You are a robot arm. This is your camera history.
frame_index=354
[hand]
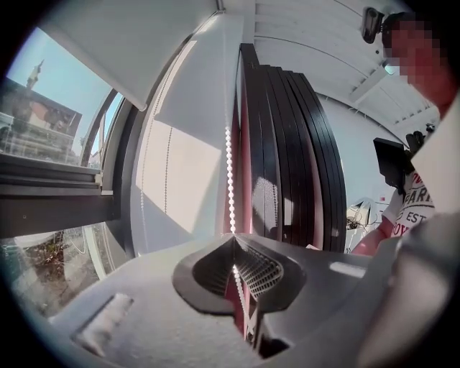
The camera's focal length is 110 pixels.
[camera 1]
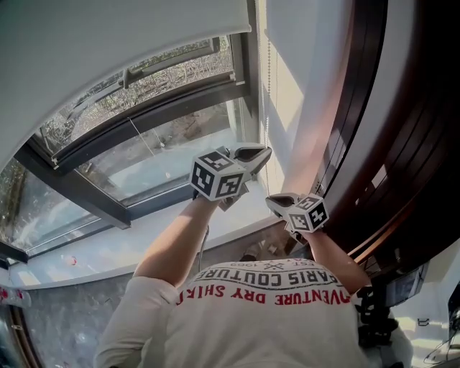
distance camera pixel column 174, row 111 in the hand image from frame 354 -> 9.3 inches
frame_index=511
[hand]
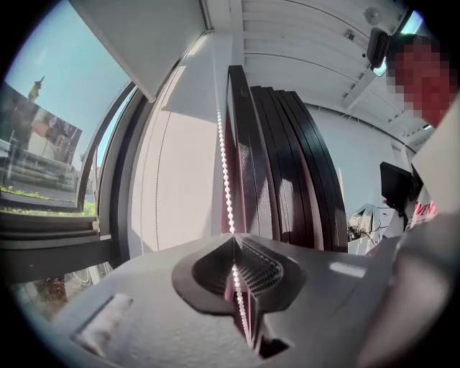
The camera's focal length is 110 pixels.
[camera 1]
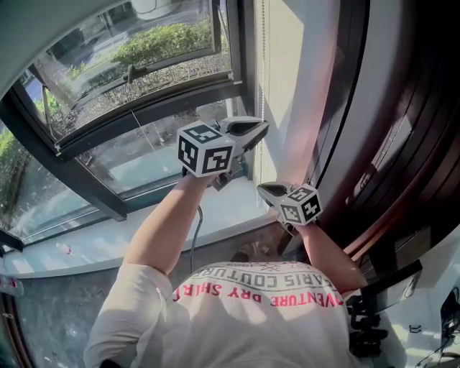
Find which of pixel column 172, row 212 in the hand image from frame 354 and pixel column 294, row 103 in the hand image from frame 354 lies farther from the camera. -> pixel column 294, row 103 in the hand image from frame 354
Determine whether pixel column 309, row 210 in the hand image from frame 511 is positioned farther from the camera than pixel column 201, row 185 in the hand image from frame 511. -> yes
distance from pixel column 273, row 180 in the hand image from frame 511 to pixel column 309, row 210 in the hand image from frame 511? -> 6.4 inches
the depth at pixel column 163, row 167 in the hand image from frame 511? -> 9.3 inches
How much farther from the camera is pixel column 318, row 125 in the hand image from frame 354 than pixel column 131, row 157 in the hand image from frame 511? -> 3.8 inches
